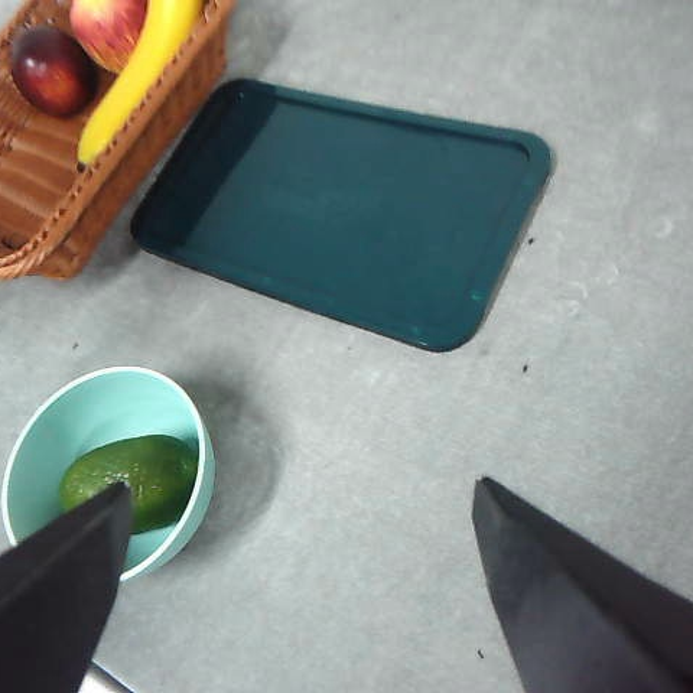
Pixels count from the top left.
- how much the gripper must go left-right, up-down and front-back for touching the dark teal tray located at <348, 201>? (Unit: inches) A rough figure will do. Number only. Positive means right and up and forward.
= (1, 0, 14)
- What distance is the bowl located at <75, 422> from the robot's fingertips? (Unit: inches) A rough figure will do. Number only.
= 12
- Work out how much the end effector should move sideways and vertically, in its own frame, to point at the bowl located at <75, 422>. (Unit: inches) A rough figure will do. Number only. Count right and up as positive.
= (-5, -4)
